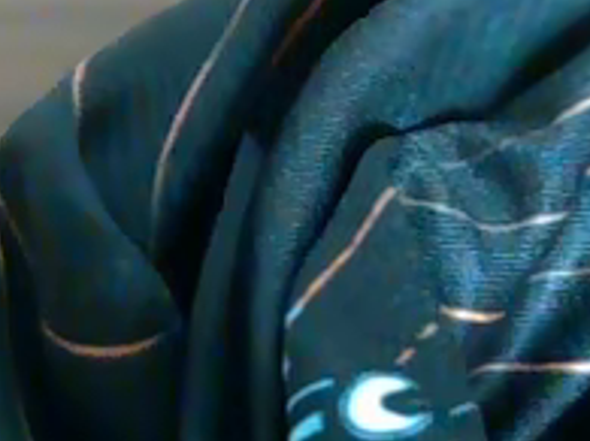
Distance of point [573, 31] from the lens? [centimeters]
11.9 cm.
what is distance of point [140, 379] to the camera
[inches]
3.8 in.
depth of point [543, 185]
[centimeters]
10.7 cm.
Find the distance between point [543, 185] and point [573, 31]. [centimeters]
2.3 cm.
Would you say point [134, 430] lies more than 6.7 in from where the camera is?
Nope.
